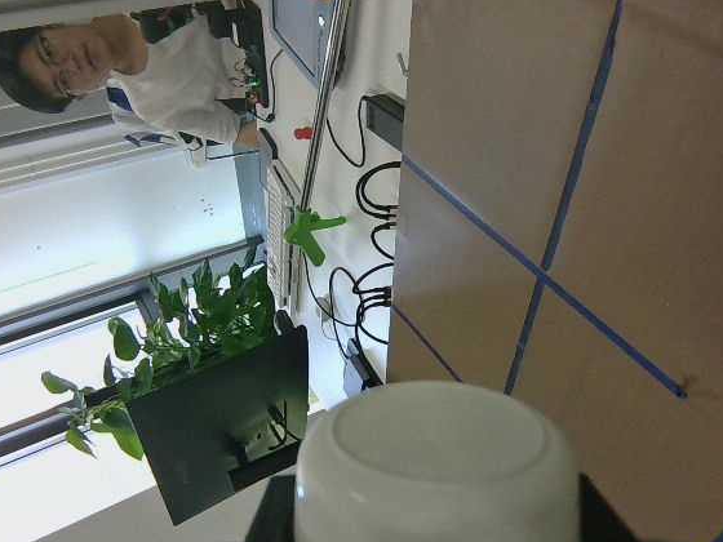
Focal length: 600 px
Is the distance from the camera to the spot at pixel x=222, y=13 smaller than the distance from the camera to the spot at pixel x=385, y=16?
no
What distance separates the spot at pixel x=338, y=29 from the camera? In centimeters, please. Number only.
79.9
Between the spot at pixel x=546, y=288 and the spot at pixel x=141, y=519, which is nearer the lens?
spot at pixel x=546, y=288
